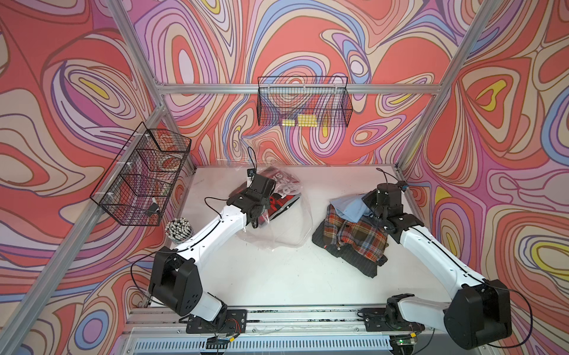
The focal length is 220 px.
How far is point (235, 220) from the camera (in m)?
0.538
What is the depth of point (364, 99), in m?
0.985
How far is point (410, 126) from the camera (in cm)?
108.6
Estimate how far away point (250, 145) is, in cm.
116.6
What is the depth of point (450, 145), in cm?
88.3
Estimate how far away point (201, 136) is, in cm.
111.8
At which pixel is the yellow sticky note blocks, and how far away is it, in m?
(306, 120), 0.840 m
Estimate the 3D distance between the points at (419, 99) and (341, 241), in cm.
72.7
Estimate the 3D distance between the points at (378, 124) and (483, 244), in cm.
64.8
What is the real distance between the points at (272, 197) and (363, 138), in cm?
57.0
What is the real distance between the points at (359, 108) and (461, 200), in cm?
56.5
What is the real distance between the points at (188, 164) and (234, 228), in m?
0.818
